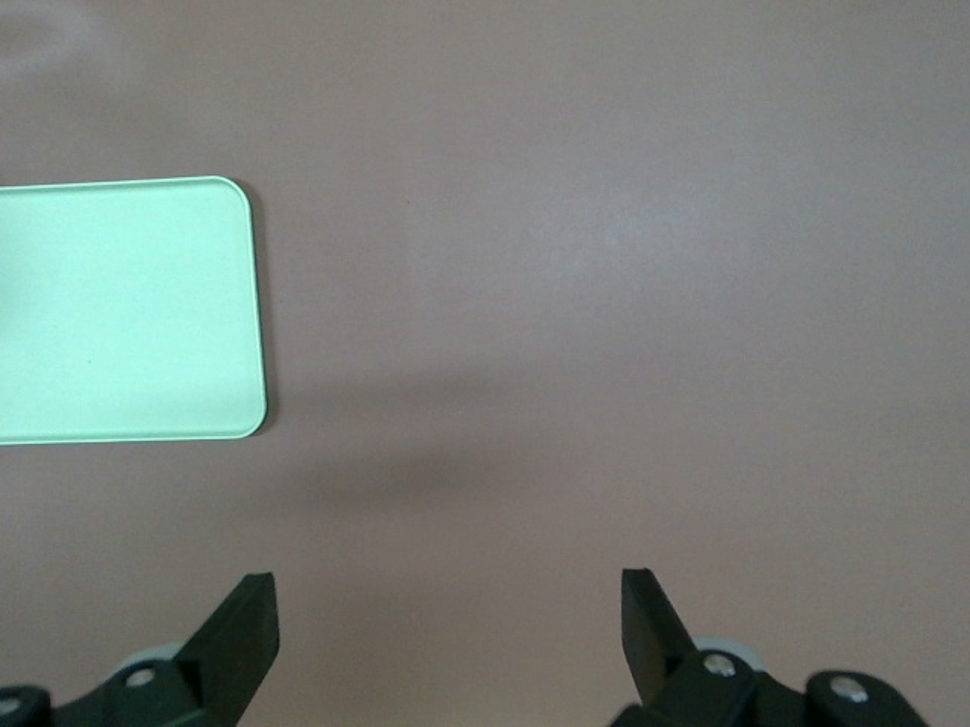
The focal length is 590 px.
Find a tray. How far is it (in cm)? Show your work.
Pixel: (129, 309)
Endpoints: (126, 182), (133, 439)
Size in the image = √((133 - 126)² + (439 - 182)²) = 257 px
Physical size ≈ 26.7 cm
Depth = focal length × physical size / size in the image = 590 × 26.7 / 257 = 61.3 cm
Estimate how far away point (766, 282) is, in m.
0.569
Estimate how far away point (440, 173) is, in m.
0.575
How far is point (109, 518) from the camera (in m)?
0.638
